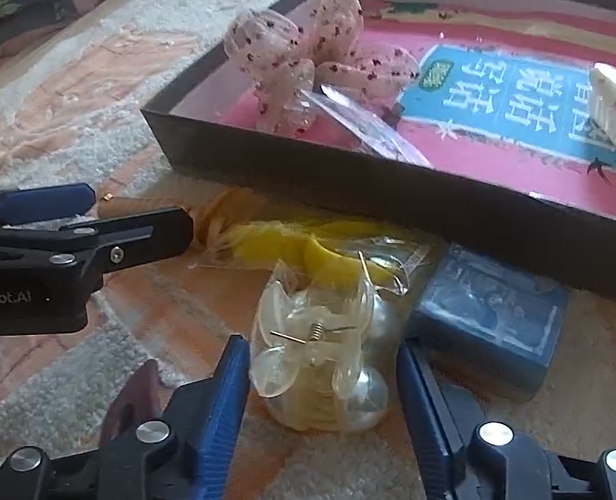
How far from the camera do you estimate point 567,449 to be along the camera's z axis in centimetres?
9.9

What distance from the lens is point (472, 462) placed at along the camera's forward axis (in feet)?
0.24

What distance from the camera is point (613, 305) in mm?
122

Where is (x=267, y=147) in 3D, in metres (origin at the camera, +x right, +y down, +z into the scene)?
(-0.015, -0.039, 0.164)

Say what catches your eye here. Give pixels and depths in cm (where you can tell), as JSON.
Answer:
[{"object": "clear pearl clip", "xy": [321, 358]}, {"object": "yellow bag", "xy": [321, 248], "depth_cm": 13.1}]

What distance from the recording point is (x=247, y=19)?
217 millimetres

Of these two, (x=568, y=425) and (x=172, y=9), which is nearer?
(x=568, y=425)

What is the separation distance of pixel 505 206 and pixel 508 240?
0.63 inches

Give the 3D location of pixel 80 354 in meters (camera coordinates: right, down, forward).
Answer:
(-0.091, 0.042, 0.155)

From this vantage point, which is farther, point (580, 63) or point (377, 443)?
point (580, 63)

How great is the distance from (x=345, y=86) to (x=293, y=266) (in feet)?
0.37

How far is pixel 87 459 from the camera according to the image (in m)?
0.07

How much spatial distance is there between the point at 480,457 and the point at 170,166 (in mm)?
200

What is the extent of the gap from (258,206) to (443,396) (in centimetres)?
11.3

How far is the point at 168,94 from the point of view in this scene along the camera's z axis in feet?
0.67

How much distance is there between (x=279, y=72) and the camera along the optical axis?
0.690 ft

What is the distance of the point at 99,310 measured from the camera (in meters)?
0.17

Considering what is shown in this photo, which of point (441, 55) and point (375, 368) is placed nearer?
point (375, 368)
